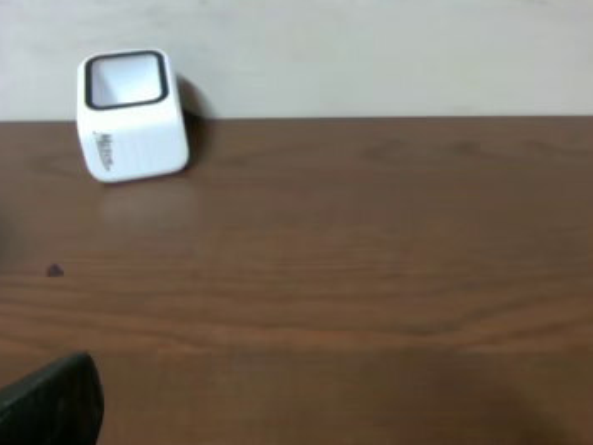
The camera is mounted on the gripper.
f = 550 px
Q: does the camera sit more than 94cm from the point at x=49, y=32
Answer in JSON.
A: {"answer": false}
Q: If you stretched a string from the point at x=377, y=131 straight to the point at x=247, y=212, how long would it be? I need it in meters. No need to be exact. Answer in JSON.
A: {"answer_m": 0.19}
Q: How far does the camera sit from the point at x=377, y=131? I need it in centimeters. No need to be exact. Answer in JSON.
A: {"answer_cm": 57}
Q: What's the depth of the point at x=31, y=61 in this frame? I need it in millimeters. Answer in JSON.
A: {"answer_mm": 625}
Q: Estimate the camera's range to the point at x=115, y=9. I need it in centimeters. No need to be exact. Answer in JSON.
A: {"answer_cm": 58}
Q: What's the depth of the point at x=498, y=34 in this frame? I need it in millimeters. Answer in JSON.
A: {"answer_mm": 539}
